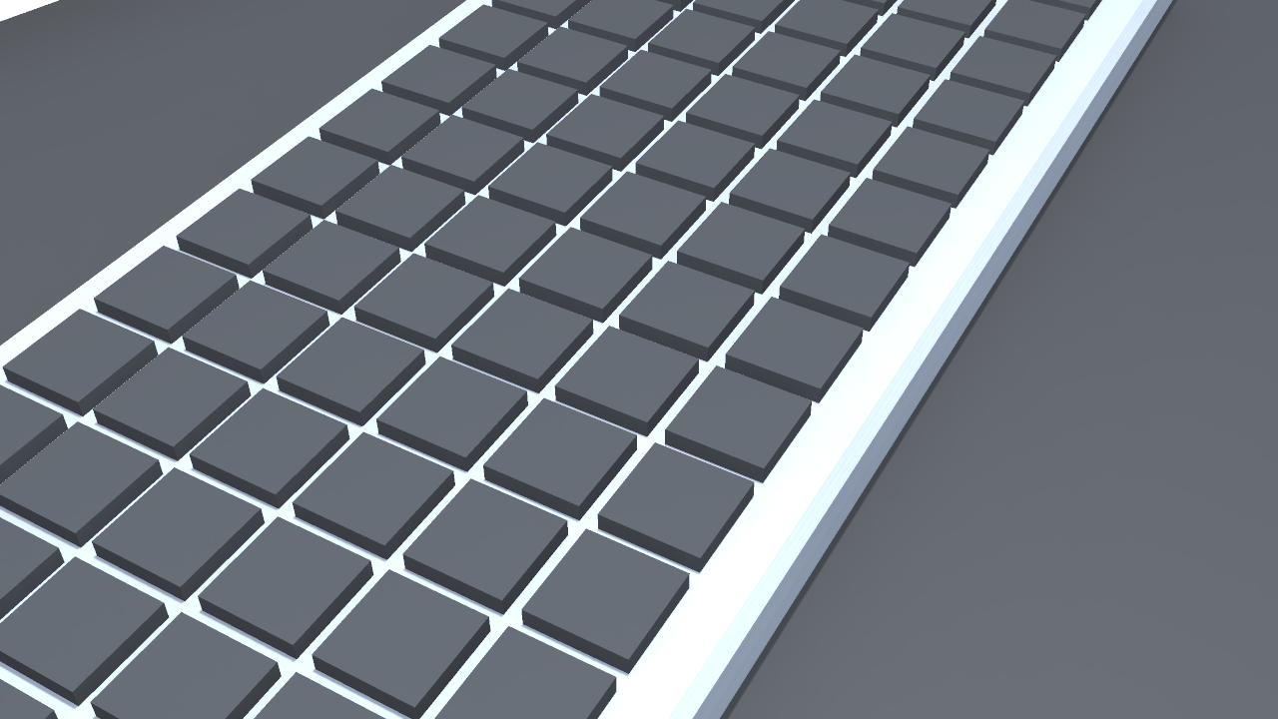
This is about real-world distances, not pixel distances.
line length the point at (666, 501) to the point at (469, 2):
15.3 cm
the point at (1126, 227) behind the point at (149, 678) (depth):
9.6 cm
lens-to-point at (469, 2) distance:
31.8 cm
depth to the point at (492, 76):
29.3 cm
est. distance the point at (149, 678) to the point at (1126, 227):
19.1 cm
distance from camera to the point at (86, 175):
29.5 cm
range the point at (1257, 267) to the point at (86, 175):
22.5 cm
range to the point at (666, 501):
20.5 cm
